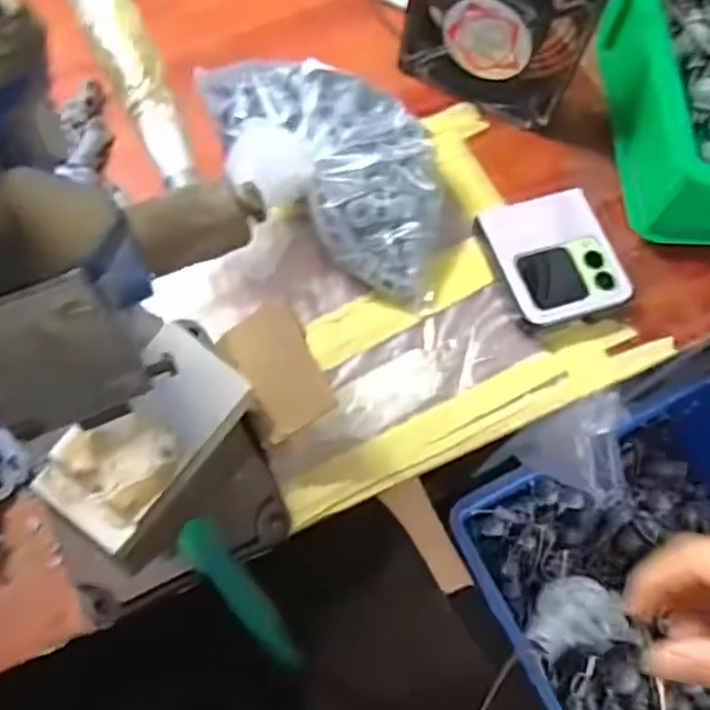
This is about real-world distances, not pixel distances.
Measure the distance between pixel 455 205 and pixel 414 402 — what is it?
5.81 inches

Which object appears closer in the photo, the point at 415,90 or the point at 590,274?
the point at 590,274

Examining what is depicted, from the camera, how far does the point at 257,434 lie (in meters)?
0.38

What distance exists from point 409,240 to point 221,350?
13.8 centimetres

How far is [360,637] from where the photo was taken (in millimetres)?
436

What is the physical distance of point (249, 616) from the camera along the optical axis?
35.0cm

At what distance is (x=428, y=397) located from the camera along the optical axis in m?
0.43

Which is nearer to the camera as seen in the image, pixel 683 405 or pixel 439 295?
pixel 439 295

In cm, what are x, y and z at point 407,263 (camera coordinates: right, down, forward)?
(3.3, -5.8, 44.4)

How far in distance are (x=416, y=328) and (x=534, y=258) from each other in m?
0.09

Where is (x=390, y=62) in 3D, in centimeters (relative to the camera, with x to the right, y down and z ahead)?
(2.7, -22.8, 54.4)

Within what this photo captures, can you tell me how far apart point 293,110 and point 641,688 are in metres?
0.76

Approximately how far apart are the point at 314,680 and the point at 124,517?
16.8cm

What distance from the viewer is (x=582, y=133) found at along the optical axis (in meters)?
0.52

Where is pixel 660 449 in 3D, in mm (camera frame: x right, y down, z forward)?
(446, 138, 1027)

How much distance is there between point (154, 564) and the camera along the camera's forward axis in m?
0.36

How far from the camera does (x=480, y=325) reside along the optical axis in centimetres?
45.4

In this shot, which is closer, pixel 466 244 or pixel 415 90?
pixel 466 244

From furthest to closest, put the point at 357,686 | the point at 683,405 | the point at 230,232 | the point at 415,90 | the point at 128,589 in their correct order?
the point at 683,405, the point at 415,90, the point at 357,686, the point at 128,589, the point at 230,232

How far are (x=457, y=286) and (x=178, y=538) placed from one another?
0.768 feet

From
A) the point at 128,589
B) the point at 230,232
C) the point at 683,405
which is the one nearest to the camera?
the point at 230,232

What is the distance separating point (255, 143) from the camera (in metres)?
0.43

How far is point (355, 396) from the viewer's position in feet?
1.41
